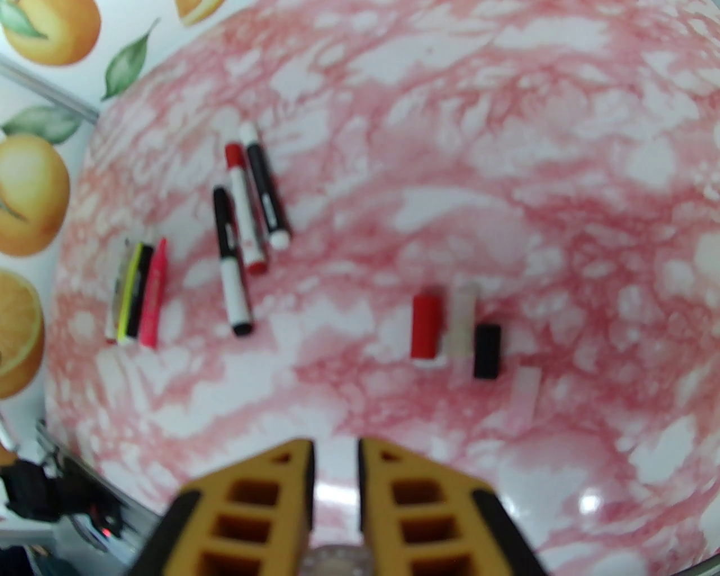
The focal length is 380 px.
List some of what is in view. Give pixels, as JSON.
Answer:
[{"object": "pale round cap", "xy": [337, 558]}]

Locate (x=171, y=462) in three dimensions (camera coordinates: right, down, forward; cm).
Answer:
(-16.3, 18.7, 30.3)

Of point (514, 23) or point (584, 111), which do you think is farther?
point (514, 23)

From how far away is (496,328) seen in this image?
7.58 inches

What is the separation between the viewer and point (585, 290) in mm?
181

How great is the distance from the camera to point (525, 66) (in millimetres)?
227

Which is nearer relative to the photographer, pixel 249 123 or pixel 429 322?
pixel 429 322

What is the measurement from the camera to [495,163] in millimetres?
226

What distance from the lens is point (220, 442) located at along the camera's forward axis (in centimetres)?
28.0

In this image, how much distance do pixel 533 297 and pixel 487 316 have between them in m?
0.03

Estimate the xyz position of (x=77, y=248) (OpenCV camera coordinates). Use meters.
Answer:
(-0.448, -0.038, 0.524)

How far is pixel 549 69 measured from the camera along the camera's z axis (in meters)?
0.22

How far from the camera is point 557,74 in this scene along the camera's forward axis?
0.21 meters

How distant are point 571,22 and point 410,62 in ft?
0.52

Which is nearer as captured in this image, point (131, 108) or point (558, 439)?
point (558, 439)

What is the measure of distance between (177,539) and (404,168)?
0.26 m

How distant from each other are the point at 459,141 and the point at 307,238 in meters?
0.13

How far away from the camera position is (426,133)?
25.6 cm
